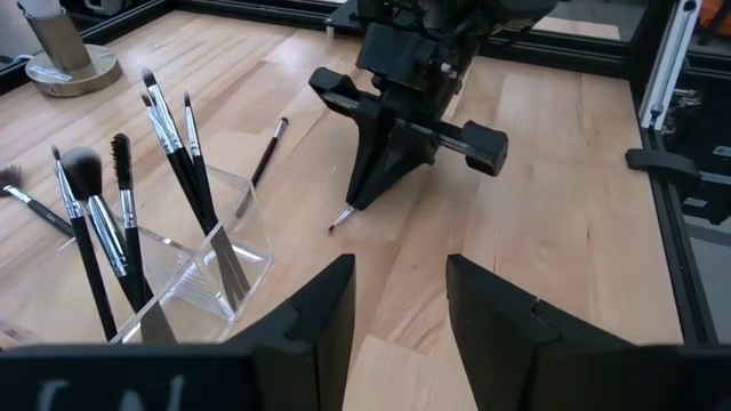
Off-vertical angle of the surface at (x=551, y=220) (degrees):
90
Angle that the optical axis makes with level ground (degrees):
47
